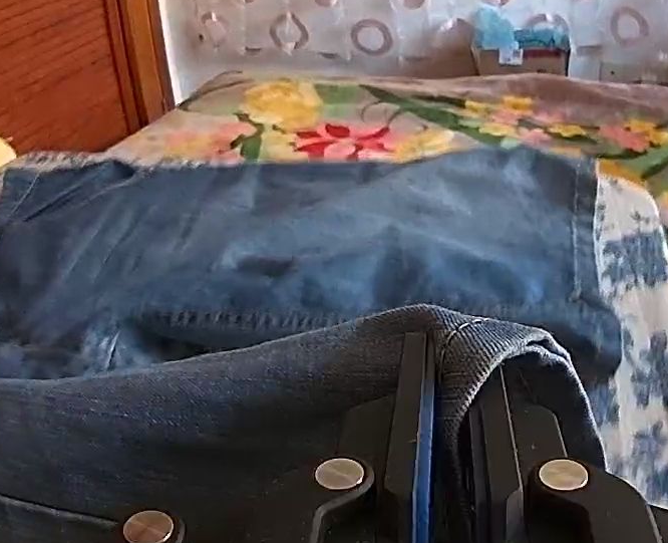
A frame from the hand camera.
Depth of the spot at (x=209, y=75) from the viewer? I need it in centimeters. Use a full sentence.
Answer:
The depth of the spot at (x=209, y=75) is 248.9 cm.
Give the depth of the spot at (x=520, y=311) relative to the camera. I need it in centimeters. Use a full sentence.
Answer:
The spot at (x=520, y=311) has a depth from the camera of 27.5 cm.
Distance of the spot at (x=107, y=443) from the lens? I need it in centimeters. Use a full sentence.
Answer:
The range from the camera to the spot at (x=107, y=443) is 16.8 cm.
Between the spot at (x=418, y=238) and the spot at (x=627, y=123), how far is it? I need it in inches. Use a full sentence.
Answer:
From the spot at (x=627, y=123) to the spot at (x=418, y=238) it is 42.3 in.
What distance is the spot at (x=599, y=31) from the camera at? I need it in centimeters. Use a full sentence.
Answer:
The range from the camera to the spot at (x=599, y=31) is 188.6 cm.
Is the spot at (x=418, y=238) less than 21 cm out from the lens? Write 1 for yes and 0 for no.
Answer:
0
